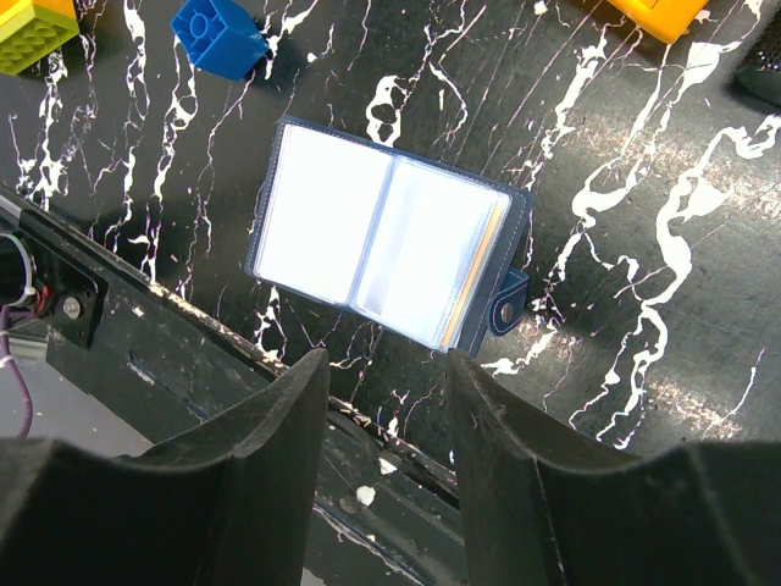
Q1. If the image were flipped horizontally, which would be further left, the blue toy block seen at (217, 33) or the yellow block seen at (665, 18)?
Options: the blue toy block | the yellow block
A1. the yellow block

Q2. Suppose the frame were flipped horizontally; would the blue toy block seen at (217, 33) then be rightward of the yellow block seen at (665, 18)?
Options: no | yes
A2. yes

